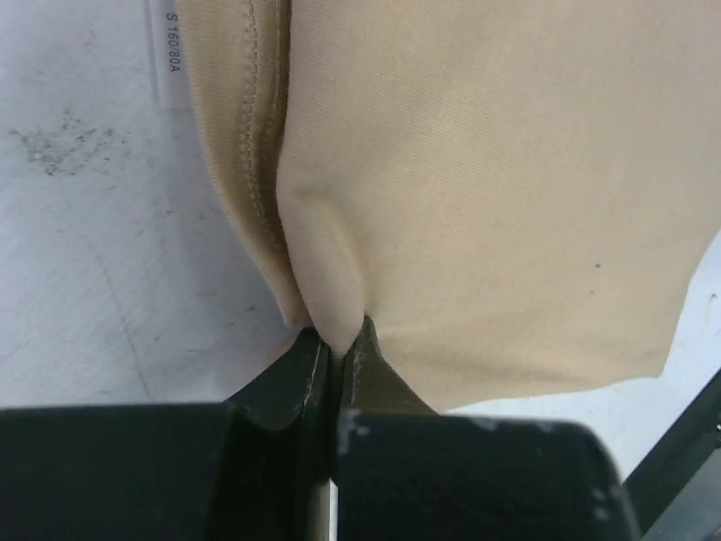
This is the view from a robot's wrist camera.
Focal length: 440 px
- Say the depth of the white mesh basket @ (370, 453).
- No white mesh basket in view
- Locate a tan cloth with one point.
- (484, 192)
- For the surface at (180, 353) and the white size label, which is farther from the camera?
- The surface at (180, 353)
